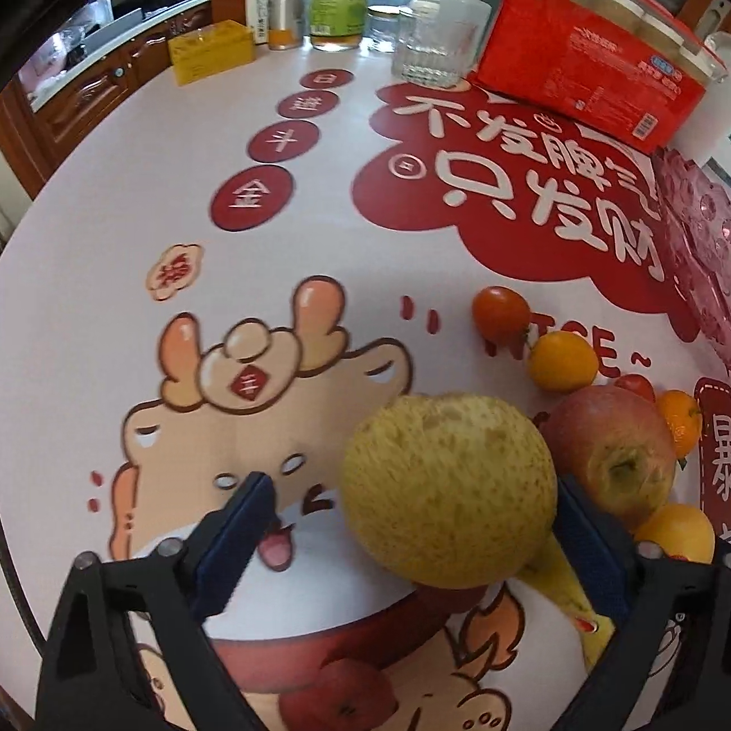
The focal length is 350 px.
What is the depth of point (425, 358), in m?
0.162
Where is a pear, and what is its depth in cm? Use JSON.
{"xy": [446, 490], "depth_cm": 8.4}
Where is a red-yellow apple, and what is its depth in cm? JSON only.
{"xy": [612, 450], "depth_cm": 10.8}
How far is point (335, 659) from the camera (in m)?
0.113
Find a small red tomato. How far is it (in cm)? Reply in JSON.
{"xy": [500, 312], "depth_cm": 15.0}
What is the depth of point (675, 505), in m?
0.128
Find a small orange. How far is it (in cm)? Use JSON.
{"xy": [562, 360], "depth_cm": 14.4}
